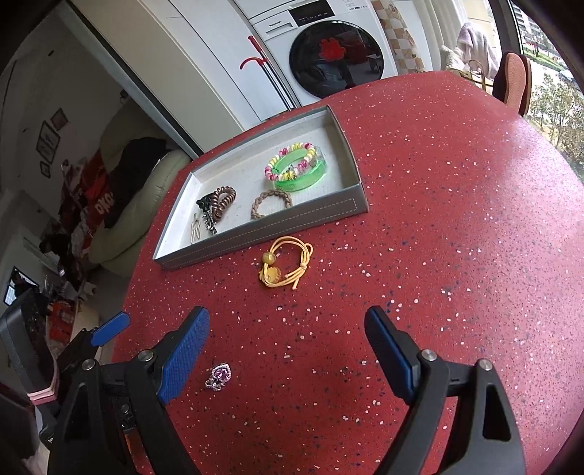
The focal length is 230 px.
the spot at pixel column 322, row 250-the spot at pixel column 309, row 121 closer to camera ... the spot at pixel column 322, row 250
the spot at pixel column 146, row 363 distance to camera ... 0.064 m
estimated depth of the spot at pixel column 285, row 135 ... 0.345 m
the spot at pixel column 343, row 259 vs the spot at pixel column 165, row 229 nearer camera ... the spot at pixel column 343, row 259
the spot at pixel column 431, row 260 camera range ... 0.152 m
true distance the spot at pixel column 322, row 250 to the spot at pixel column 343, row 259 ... 0.024 m
